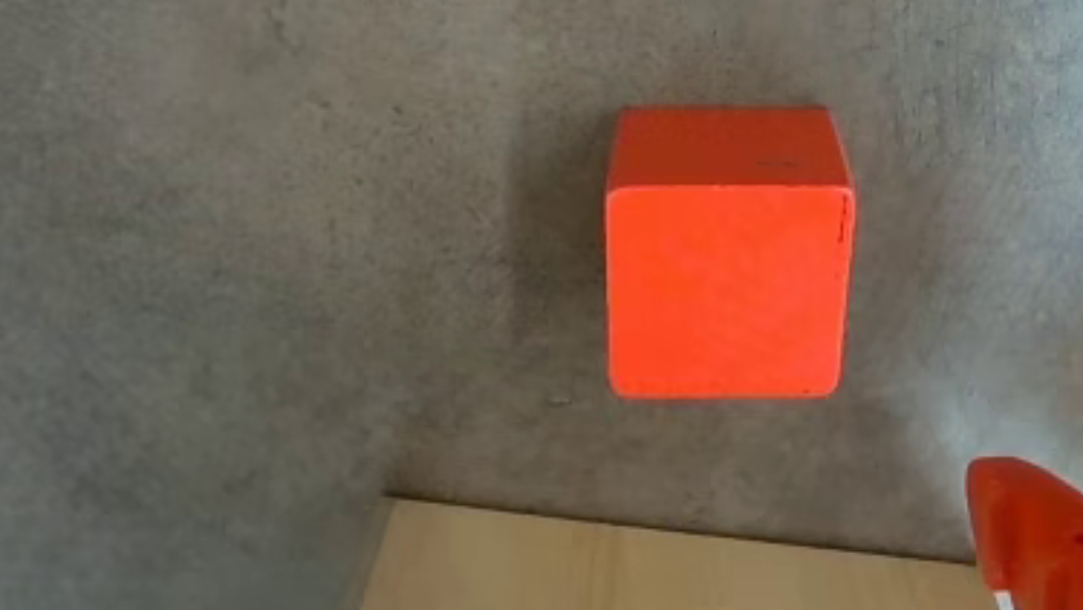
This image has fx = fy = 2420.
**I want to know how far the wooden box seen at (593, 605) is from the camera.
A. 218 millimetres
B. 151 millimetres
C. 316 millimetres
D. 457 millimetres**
C

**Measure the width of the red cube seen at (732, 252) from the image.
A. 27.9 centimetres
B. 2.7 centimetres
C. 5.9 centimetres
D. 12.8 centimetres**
B

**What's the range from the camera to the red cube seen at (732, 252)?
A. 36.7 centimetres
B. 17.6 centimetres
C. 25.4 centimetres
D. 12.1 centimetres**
C

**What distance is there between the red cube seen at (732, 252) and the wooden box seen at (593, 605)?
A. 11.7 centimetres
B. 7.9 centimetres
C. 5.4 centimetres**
B

